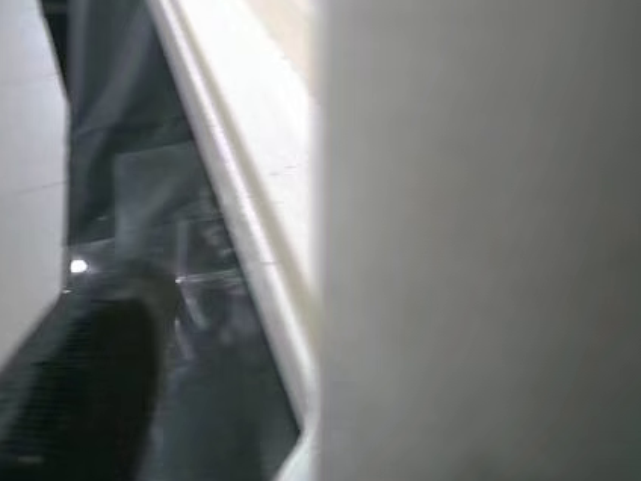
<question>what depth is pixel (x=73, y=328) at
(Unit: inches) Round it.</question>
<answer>3</answer>
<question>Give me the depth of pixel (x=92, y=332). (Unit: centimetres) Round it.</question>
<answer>8</answer>
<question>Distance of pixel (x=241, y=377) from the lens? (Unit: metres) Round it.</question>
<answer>0.18</answer>
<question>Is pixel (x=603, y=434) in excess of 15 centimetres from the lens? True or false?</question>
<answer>false</answer>
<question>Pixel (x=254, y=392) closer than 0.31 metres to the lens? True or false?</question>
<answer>true</answer>
